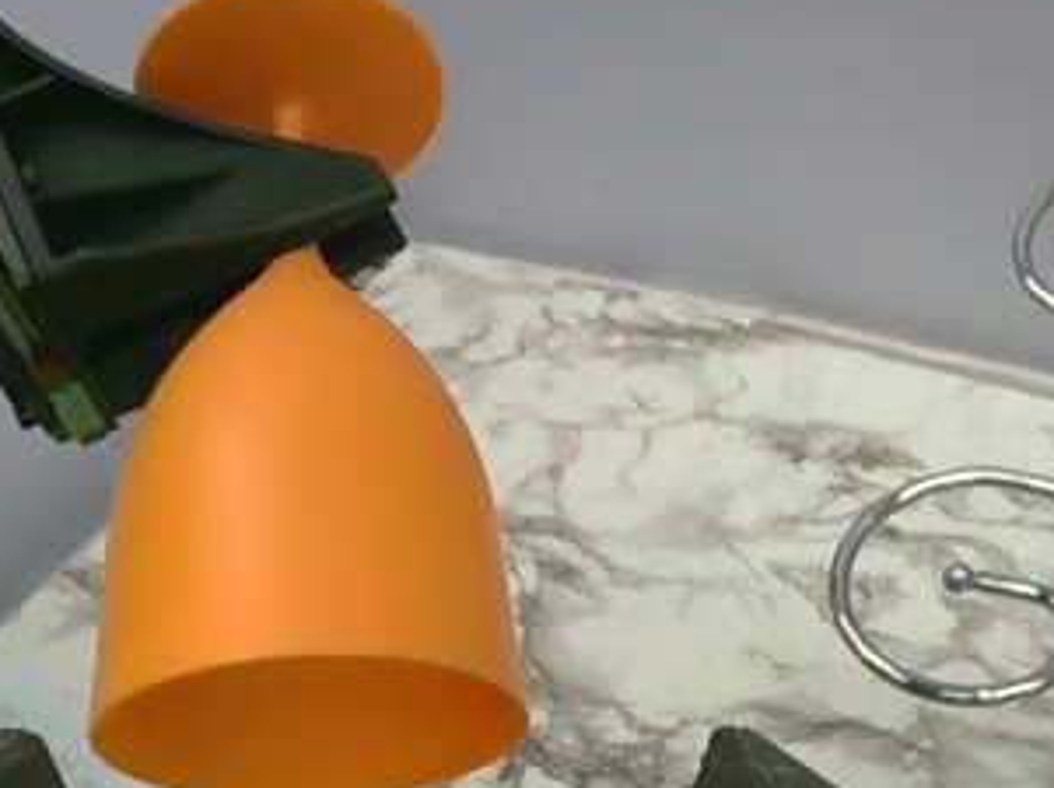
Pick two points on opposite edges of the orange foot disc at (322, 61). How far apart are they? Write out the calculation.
Actual span ~ 6.5 cm
Edge pixels: (170, 17), (442, 97)
Span in pixels = sqrt((442 - 170)**2 + (97 - 17)**2) = 284 px
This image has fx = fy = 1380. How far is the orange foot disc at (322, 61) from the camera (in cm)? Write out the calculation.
Depth = focal length * actual span / span in pixels = 1380 * 6.5 / 284 = 31.6 cm
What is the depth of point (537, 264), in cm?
95.6
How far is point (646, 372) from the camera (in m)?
0.842
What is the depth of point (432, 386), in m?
0.276
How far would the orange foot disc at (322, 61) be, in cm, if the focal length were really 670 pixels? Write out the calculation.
Depth = focal length * actual span / span in pixels = 670 * 6.5 / 284 = 15.3 cm
